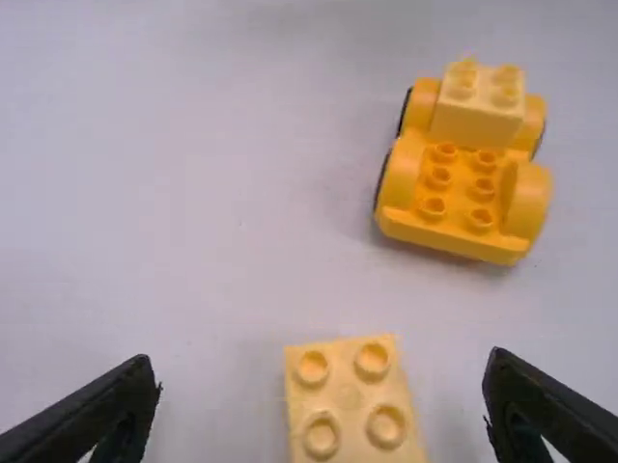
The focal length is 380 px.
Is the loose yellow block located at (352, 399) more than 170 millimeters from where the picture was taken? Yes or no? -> No
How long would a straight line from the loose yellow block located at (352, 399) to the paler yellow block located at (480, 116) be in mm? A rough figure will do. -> 113 millimeters
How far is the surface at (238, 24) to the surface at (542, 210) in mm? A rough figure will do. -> 246 millimeters
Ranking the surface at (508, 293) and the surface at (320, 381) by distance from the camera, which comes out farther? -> The surface at (508, 293)
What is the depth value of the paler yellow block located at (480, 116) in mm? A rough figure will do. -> 144 millimeters
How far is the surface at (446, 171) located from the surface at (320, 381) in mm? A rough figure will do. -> 90 millimeters
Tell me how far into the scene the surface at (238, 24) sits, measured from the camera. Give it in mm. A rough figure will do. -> 273 millimeters
